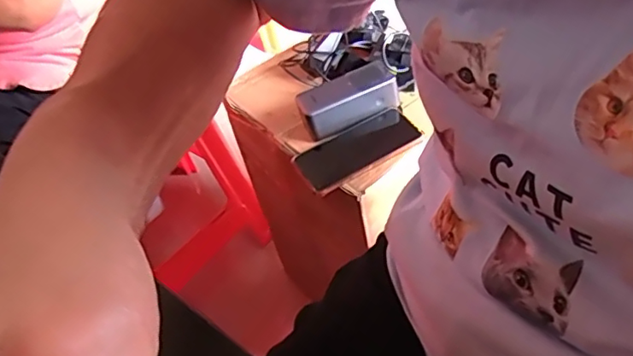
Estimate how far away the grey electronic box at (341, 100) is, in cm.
71.0
